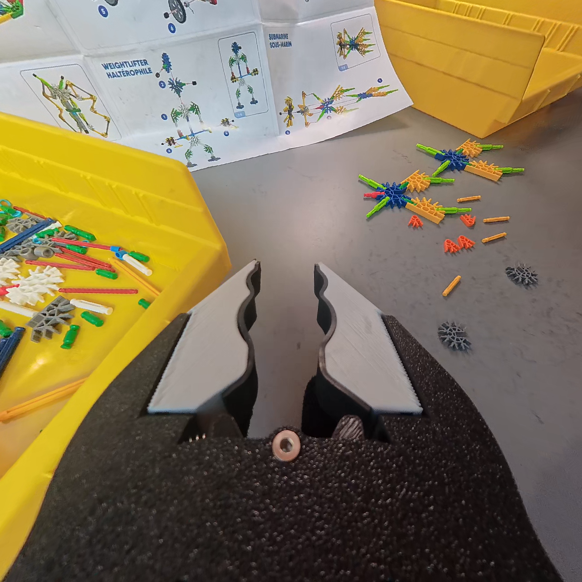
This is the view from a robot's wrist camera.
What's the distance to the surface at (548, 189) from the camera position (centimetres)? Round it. 27 centimetres
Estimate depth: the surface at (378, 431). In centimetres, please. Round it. 6 centimetres
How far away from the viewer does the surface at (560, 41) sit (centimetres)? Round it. 36 centimetres
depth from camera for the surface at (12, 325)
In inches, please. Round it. 7 inches
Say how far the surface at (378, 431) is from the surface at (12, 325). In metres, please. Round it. 0.27 metres
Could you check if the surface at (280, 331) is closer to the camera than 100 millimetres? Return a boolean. false
